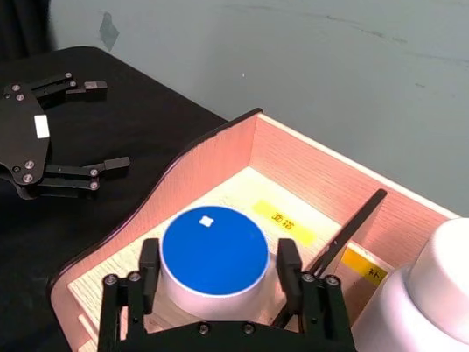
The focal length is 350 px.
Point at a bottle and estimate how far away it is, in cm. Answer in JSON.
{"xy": [427, 308], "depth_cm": 11.6}
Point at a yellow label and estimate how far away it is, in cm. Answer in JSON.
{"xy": [263, 207], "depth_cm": 26.7}
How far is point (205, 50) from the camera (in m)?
0.50
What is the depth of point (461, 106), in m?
0.30
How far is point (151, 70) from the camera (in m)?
0.62
